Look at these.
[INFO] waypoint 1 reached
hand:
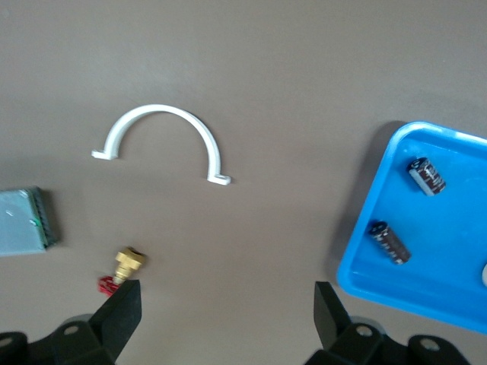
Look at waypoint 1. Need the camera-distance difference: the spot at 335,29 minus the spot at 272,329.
roughly -112 mm
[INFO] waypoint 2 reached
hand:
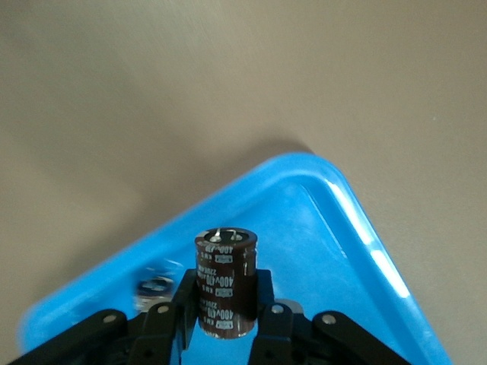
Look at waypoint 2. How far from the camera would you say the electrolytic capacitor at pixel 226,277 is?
roughly 132 mm
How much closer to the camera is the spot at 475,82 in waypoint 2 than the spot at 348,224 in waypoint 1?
240 mm
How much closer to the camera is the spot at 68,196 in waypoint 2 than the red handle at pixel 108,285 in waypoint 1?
239 mm
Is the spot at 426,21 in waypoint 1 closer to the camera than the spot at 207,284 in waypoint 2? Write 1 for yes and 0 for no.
0
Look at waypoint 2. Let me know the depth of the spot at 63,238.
roughly 231 mm
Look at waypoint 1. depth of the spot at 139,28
roughly 399 mm
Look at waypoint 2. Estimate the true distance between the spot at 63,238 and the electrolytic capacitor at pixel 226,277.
roughly 167 mm
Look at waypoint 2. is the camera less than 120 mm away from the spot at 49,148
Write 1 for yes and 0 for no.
0
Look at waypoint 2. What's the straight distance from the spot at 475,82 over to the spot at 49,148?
roughly 311 mm
